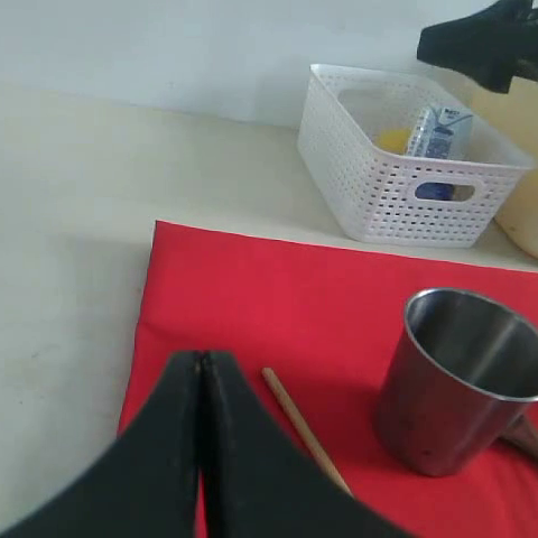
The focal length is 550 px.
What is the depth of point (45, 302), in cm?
37.4
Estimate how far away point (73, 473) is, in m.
0.279
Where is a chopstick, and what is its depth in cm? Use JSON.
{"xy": [303, 426], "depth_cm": 31.3}
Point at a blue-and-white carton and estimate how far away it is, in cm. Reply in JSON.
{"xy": [437, 128], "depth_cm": 50.2}
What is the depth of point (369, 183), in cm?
45.7
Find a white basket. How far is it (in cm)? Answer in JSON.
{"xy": [409, 168], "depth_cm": 44.1}
